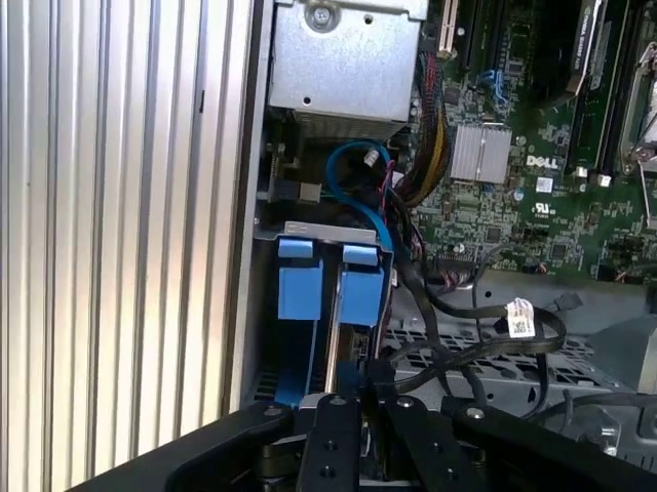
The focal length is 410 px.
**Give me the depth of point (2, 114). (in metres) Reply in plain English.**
In this image, the depth of point (2, 114) is roughly 0.336 metres.

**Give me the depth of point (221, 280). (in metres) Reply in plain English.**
In this image, the depth of point (221, 280) is roughly 0.360 metres.

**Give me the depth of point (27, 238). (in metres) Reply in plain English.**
In this image, the depth of point (27, 238) is roughly 0.350 metres.

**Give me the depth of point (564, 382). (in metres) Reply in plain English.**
In this image, the depth of point (564, 382) is roughly 0.275 metres.

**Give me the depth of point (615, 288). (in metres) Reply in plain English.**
In this image, the depth of point (615, 288) is roughly 0.353 metres.

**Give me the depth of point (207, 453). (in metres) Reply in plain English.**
In this image, the depth of point (207, 453) is roughly 0.090 metres.

